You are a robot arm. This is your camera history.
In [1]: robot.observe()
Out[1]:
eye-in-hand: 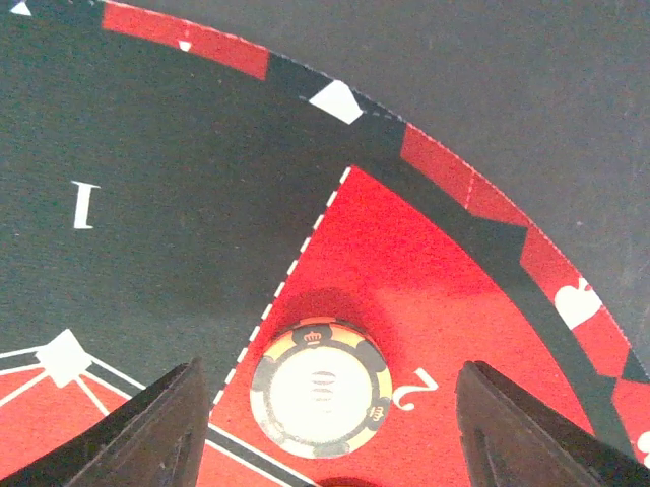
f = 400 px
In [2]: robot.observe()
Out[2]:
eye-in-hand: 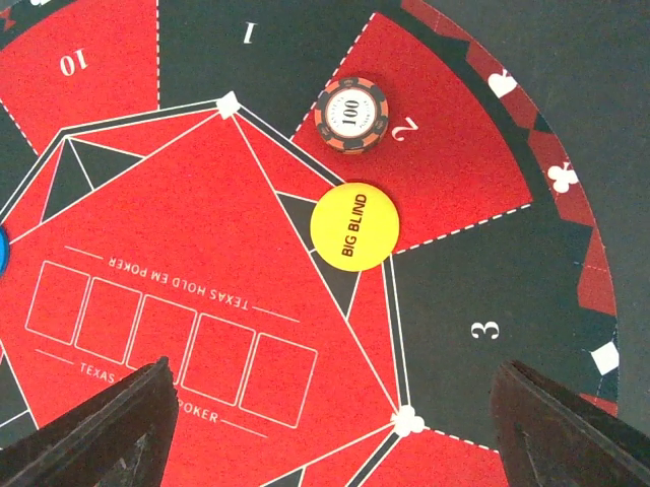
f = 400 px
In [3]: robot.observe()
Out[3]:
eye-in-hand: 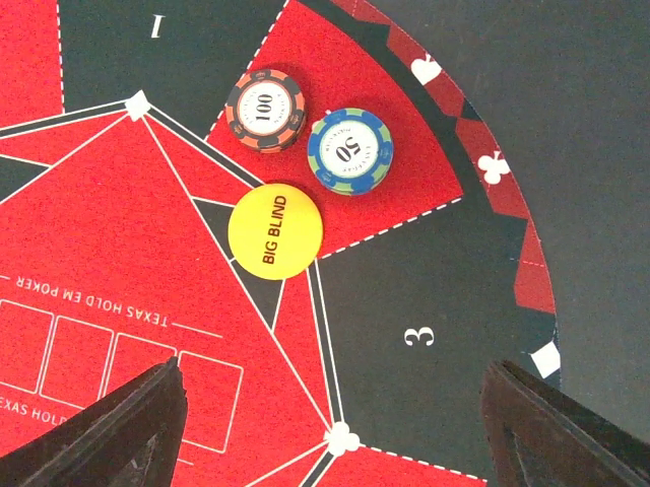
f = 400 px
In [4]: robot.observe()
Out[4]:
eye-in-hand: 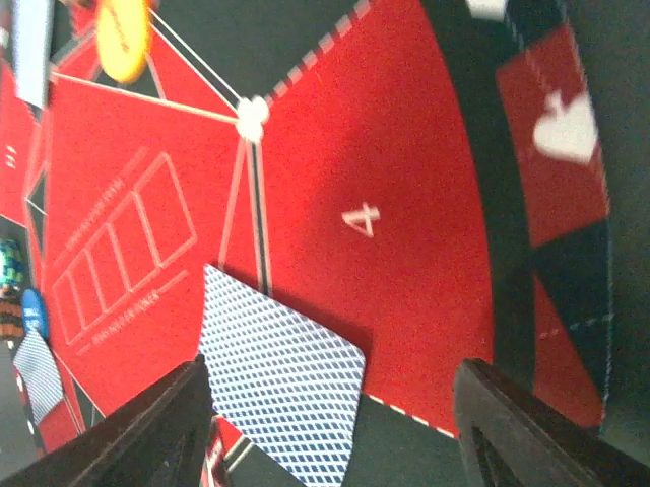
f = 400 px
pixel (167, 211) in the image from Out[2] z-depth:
24 cm
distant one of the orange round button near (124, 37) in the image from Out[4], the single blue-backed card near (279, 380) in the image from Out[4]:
The orange round button
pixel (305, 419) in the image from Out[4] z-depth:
15 cm
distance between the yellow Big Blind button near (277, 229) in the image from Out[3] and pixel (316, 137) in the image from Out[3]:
5 cm
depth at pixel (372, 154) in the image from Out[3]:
18 cm
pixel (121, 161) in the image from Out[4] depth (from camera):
22 cm
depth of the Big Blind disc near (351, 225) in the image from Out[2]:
22 cm
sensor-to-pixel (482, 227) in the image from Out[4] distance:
10 cm
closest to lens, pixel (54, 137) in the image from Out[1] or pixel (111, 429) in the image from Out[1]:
Pixel (111, 429) in the image from Out[1]
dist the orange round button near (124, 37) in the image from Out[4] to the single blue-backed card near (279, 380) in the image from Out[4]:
18 cm
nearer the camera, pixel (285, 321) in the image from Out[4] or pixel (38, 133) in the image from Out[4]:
Pixel (285, 321) in the image from Out[4]
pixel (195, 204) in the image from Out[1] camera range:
11 cm
